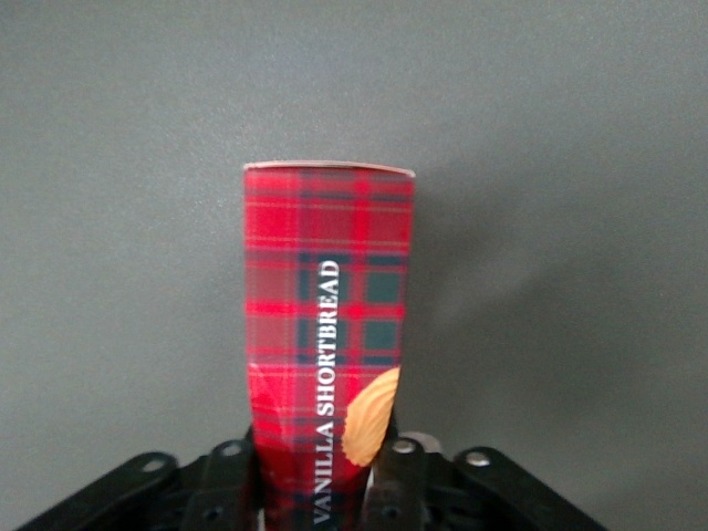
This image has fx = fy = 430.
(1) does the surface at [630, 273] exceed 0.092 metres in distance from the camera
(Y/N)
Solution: Y
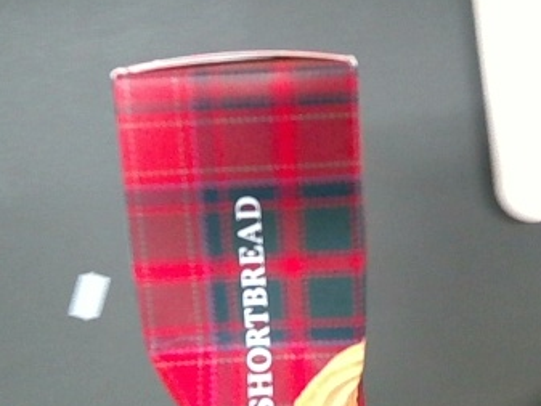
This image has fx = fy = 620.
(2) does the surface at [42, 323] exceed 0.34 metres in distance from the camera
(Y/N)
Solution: Y
